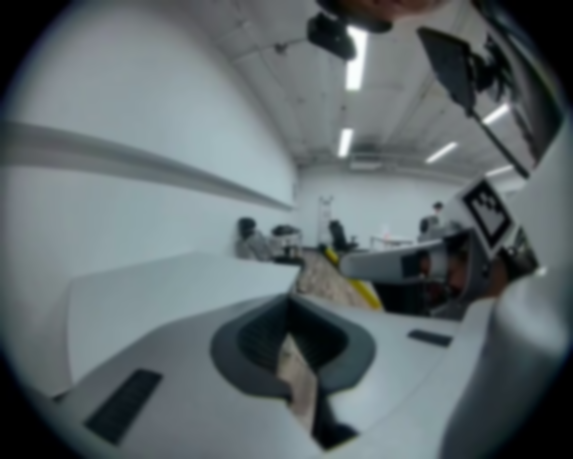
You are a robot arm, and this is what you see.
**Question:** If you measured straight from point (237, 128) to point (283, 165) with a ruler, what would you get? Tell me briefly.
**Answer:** Close to 1.78 m.

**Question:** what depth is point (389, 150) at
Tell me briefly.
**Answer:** Roughly 3.36 m.

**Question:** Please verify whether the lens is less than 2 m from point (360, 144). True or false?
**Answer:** false

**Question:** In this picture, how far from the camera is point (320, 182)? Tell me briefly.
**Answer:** 4.48 m.

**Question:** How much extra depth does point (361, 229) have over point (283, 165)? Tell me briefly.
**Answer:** 1.00 m.

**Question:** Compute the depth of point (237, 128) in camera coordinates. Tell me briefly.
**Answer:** Looks like 1.40 m.

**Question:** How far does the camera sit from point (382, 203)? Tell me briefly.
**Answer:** It's roughly 3.86 m from the lens.

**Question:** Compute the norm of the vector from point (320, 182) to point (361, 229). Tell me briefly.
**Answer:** It comes to 2.12 m.

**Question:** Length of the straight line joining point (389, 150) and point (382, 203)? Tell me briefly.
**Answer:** roughly 1.76 m

